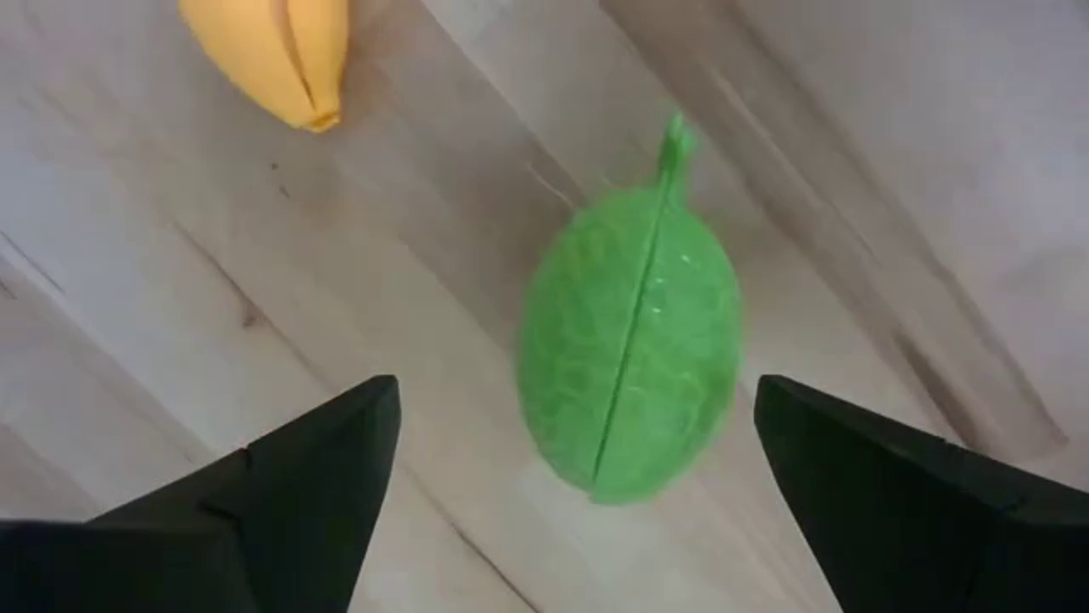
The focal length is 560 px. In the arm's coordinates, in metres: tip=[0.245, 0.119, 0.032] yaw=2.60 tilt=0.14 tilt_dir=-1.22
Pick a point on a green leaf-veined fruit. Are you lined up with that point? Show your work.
Green leaf-veined fruit: pixel (630, 348)
Spot straight below the gripper: (596, 396)
Gap right in the image ≈ 0.006 m
Gap up in the image ≈ 0.011 m
Image right, in the arm's axes = (cos(yaw), sin(yaw)) = (cos(2.60), sin(2.60)) = (-0.857, 0.516)
Image up, in the arm's axes = (-sin(yaw), cos(yaw)) = (-0.516, -0.857)
Move = gap right · image right + gap up · image up = 0.006 · (-0.857, 0.516) + 0.011 · (-0.516, -0.857) = (-0.011, -0.006) m
New position = tip + move = (0.245, 0.119) + (-0.011, -0.006) = (0.234, 0.113) m
Distance to move = √((-0.011)² + (-0.006)²) = 0.013 m
Lined up (within 0.02 m)? 0.013 < 0.02, so yes
